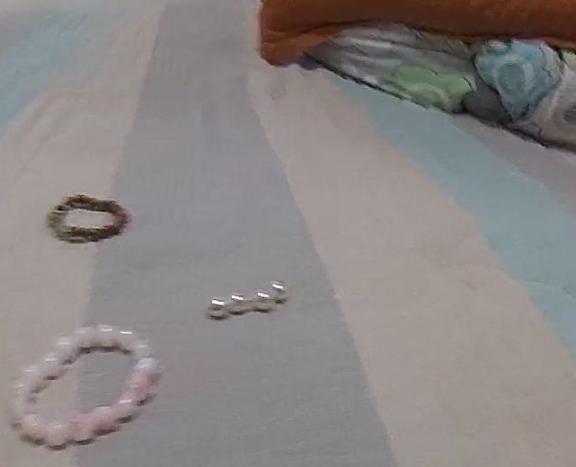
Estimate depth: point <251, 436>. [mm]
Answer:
approximately 241 mm
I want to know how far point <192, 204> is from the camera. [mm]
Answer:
approximately 429 mm
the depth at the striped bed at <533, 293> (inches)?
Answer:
approximately 15.1 in
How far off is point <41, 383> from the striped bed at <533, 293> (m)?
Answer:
approximately 0.336 m
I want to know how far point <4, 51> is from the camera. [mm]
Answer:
approximately 889 mm
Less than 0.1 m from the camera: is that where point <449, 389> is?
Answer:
no
